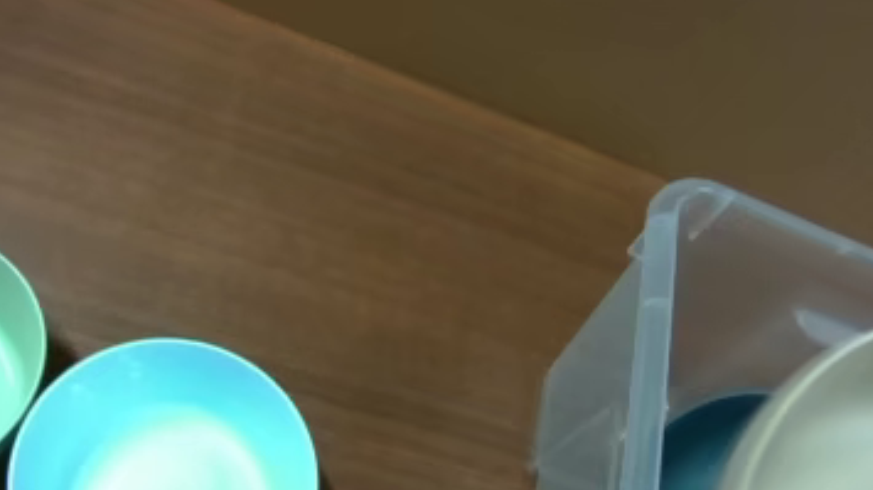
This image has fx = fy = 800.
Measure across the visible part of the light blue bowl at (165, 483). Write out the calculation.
Physical size ~ 12.2 cm
Edges: (8, 485), (318, 485)
Apparent size = 318 - 8 = 310 px
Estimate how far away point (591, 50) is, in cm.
47.1
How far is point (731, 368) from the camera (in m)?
0.410
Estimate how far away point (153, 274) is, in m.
0.412
